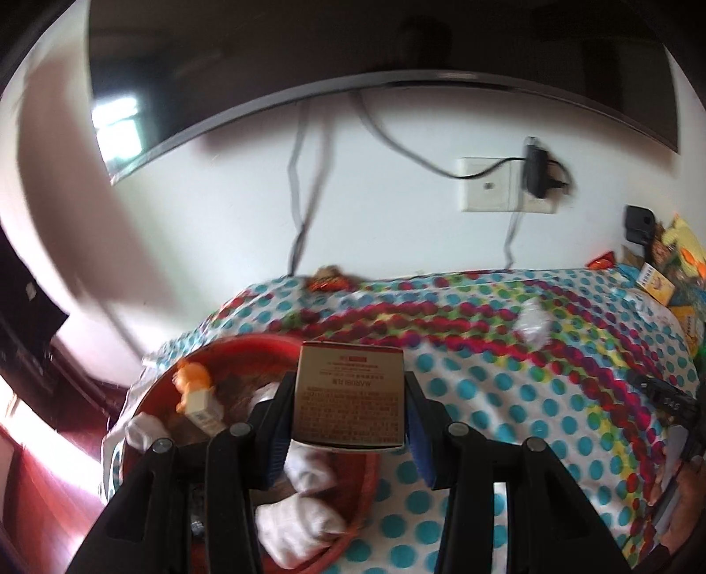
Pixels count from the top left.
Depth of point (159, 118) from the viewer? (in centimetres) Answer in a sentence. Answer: The estimated depth of point (159, 118) from the camera is 21.8 centimetres.
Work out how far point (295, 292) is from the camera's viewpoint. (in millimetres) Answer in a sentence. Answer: Relative to the camera, point (295, 292) sits at a depth of 446 millimetres.
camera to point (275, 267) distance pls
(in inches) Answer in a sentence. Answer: Point (275, 267) has a depth from the camera of 19.0 inches.
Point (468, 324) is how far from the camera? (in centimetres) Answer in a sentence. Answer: Seen from the camera, point (468, 324) lies at a depth of 36.1 centimetres.
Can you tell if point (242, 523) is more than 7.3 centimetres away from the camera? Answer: no
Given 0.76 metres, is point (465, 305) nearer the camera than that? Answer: yes
